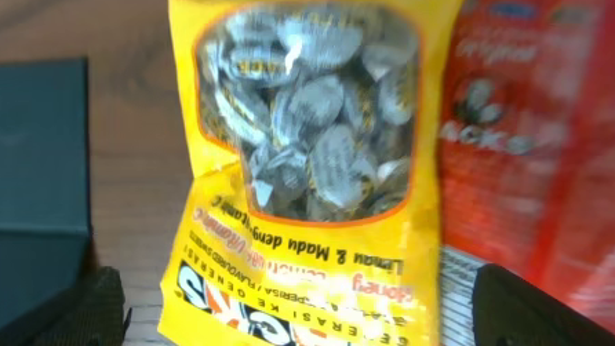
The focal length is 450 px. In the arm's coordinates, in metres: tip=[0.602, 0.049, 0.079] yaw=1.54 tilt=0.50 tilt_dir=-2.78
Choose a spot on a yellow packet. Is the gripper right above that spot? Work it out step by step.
Yellow packet: pixel (301, 277)
Going straight down, the gripper lands at: (321, 254)
Offset right in the picture ≈ -0.007 m
Offset up in the picture ≈ -0.008 m
Picture right, in the arm's axes = (cos(yaw), sin(yaw)) = (cos(1.54), sin(1.54)) = (0.031, 1.000)
Picture up, in the arm's axes = (-sin(yaw), cos(yaw)) = (-1.000, 0.031)
Move = offset right * picture right + offset up * picture up = -0.007 * (0.031, 1.000) + (-0.008) * (-1.000, 0.031) = (0.008, -0.007) m
Target = tip + move = (0.602, 0.049) + (0.008, -0.007) = (0.610, 0.042) m
Length of the move = sqrt(0.008^2 + (-0.007)^2) = 0.011 m
Lined up (within 0.02 m)? 0.011 < 0.02, so yes
